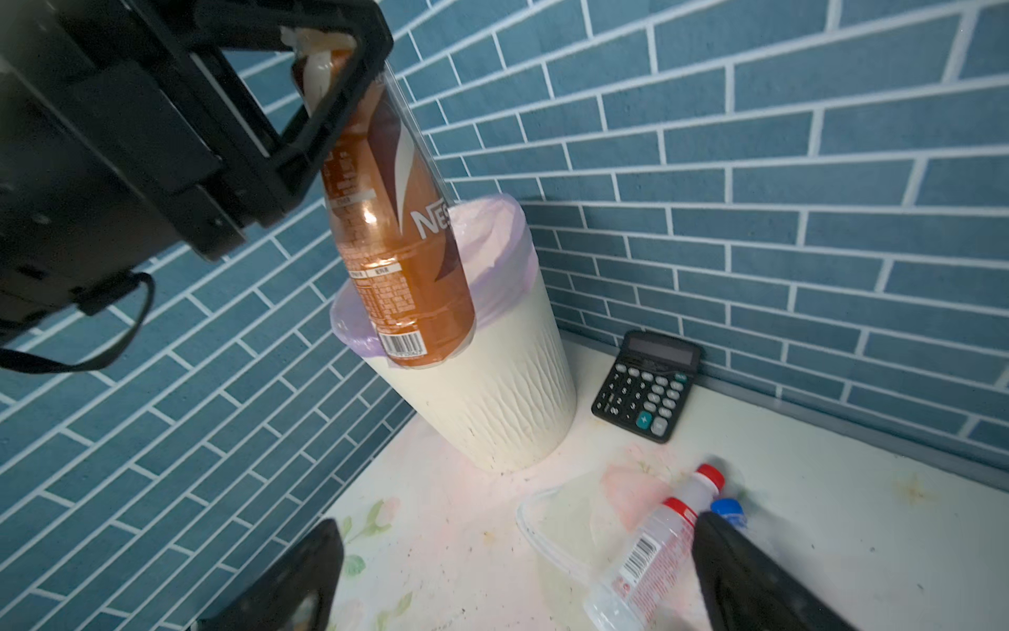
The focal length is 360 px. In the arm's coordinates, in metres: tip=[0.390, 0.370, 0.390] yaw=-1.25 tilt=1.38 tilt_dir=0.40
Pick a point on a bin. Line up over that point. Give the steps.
Bin: pixel (492, 393)
Spot straight below the gripper: below the image
Error right in the image ≈ -0.098 m
Error up in the image ≈ 0.245 m
Image right, in the arm's axes = (cos(yaw), sin(yaw)) = (cos(-1.25), sin(-1.25)) = (0.315, -0.949)
Image up, in the arm's axes = (-sin(yaw), cos(yaw)) = (0.949, 0.315)
Move = error right × image right + error up × image up = -0.098 × (0.315, -0.949) + 0.245 × (0.949, 0.315) = (0.202, 0.170) m
New position = tip + move = (0.390, 0.370) + (0.202, 0.170) = (0.592, 0.540) m
Distance to move = √(0.202² + 0.170²) = 0.264 m
Lined up before the move (within 0.02 m)? 0.264 ≥ 0.02, so no
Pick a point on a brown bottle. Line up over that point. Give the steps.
Brown bottle: pixel (403, 262)
Spot straight below the gripper: below the image
Error right in the image ≈ -0.040 m
Error up in the image ≈ 0.105 m
Image right, in the arm's axes = (cos(yaw), sin(yaw)) = (cos(-1.25), sin(-1.25)) = (0.315, -0.949)
Image up, in the arm's axes = (-sin(yaw), cos(yaw)) = (0.949, 0.315)
Move = error right × image right + error up × image up = -0.040 × (0.315, -0.949) + 0.105 × (0.949, 0.315) = (0.087, 0.071) m
New position = tip + move = (0.390, 0.370) + (0.087, 0.071) = (0.477, 0.441) m
Distance to move = √(0.087² + 0.071²) = 0.112 m
Lined up before the move (within 0.02 m)? 0.112 ≥ 0.02, so no
